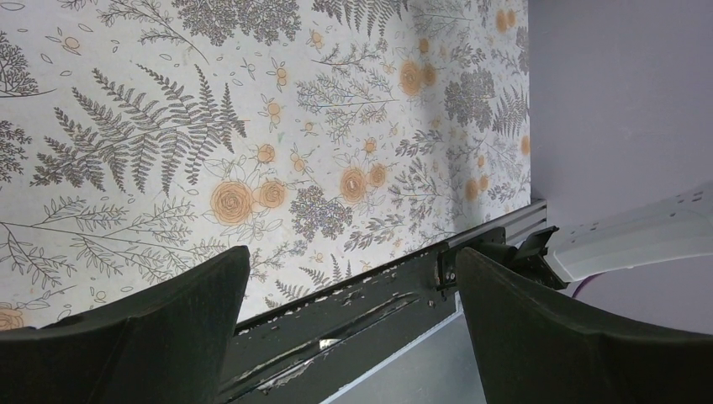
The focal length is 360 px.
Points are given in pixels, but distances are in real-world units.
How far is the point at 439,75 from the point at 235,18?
0.304m

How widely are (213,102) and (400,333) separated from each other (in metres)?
0.370

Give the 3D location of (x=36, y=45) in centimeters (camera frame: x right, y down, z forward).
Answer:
(-21.0, -10.5, 23.3)

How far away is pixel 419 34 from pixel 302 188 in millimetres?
278

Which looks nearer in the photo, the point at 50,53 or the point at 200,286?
the point at 200,286

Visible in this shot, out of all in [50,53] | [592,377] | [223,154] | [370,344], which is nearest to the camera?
[592,377]

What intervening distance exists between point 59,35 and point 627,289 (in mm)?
932

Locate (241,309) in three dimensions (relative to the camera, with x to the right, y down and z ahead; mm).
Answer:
(-111, 98, 342)

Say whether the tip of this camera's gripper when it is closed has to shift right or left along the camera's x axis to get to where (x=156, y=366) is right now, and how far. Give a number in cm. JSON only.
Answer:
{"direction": "left", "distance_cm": 4.4}

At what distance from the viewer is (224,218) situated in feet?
1.063

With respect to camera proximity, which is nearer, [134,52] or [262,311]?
[134,52]

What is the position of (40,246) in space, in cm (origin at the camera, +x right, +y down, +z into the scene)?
(-21.4, 2.7, 24.1)

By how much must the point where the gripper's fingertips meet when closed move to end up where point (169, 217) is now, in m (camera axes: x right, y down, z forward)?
(-0.152, -0.009, 0.144)

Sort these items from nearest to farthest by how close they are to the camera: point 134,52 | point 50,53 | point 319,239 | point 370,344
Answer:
point 50,53 → point 134,52 → point 319,239 → point 370,344

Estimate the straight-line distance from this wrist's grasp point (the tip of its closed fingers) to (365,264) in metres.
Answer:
0.303

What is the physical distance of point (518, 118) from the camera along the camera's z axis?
0.697 meters

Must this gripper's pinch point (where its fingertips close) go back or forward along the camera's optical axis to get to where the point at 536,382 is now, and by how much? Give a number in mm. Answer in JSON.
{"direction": "back", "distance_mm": 66}

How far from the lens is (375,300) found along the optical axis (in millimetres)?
462

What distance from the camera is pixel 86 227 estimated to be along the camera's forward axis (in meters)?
0.257

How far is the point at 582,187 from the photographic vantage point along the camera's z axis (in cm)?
75.1

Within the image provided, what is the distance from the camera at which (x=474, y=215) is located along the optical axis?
0.613 metres

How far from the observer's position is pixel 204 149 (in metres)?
0.309

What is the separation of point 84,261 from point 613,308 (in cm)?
90.2

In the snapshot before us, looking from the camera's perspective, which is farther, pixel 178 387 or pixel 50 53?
pixel 50 53

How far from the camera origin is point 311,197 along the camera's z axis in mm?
386

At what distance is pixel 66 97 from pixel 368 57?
0.298 metres

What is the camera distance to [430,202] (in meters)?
0.527
